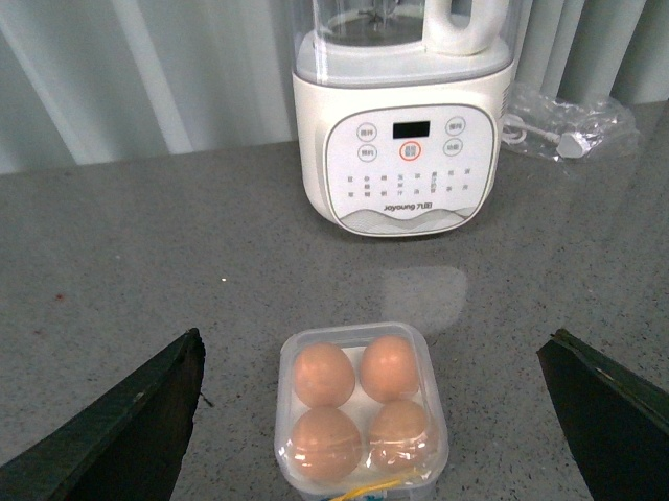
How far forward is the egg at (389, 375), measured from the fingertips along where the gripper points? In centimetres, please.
Close to 10.9 centimetres.

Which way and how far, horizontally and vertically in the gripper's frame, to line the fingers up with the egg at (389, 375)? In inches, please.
It's 1.0 inches right and 4.9 inches down.

